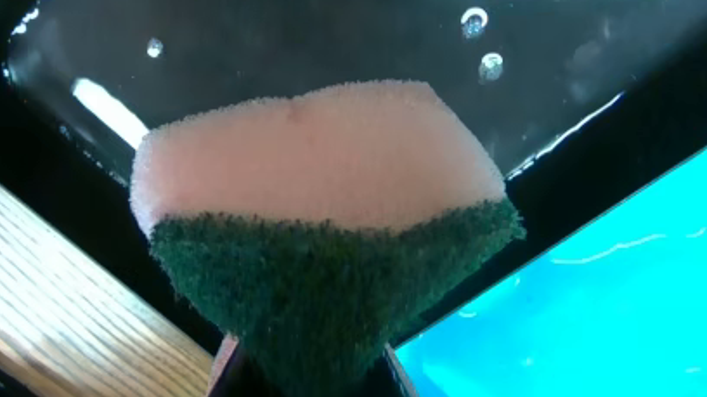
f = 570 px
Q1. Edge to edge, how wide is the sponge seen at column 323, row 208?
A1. Around 1.8 in

